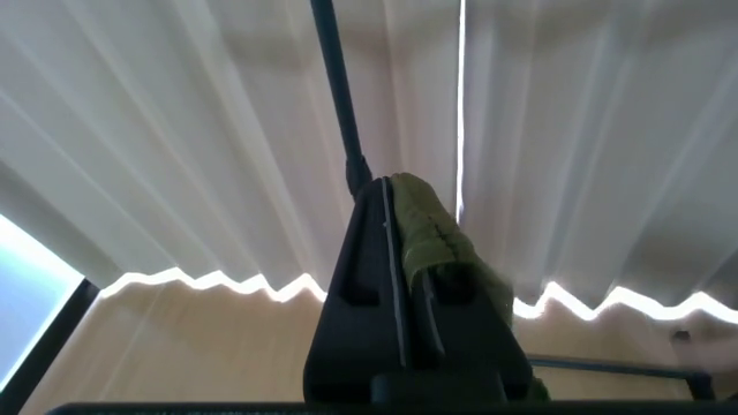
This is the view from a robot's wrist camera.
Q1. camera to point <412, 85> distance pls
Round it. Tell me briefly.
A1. About 67 centimetres from the camera.

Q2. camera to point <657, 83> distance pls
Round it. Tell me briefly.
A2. About 59 centimetres from the camera.

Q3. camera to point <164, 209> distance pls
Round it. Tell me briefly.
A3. About 105 centimetres from the camera.

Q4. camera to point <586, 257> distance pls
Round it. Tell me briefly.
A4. About 92 centimetres from the camera.

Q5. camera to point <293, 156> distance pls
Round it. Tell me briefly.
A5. About 82 centimetres from the camera.

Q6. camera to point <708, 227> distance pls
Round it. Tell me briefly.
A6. About 80 centimetres from the camera.

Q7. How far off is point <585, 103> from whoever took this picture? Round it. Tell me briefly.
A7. 61 centimetres.

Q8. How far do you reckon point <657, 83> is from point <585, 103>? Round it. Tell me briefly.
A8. Roughly 11 centimetres.

